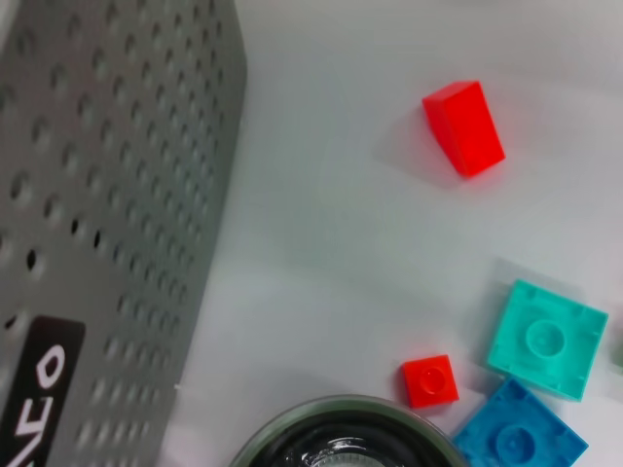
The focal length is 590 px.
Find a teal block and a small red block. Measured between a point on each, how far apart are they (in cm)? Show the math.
Teal block: pixel (546, 342), depth ≈ 20.2 cm
Small red block: pixel (431, 386), depth ≈ 19.9 cm
Gap in the image plane ≈ 4.2 cm
Depth gap = 20.2 − 19.9 = 0.3 cm
Total distance = √(gap in the image plane² + depth gap²) = √(4.2² + 0.3²) = 4.2 cm
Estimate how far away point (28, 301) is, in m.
0.105
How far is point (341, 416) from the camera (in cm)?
17.8
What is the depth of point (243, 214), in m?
0.229
